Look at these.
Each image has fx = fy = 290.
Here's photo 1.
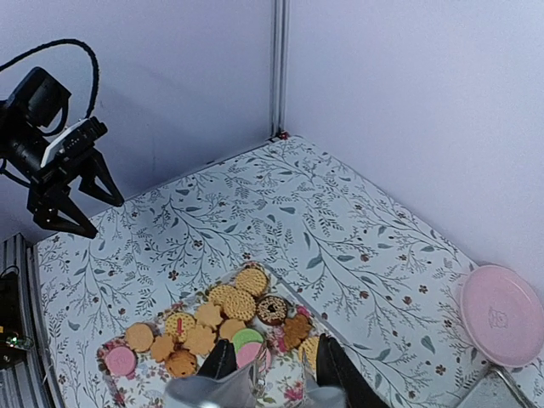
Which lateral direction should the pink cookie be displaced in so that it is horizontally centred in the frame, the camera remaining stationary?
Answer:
Right.
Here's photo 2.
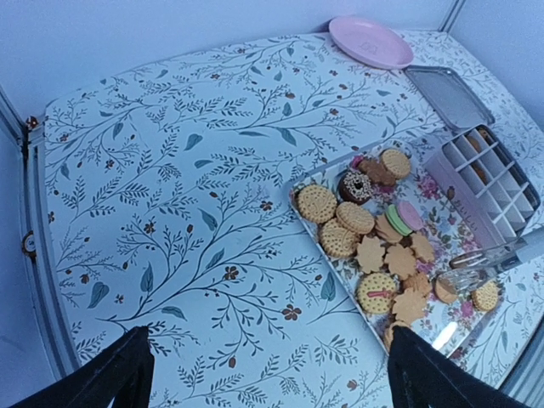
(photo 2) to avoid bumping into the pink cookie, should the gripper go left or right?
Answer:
Left.
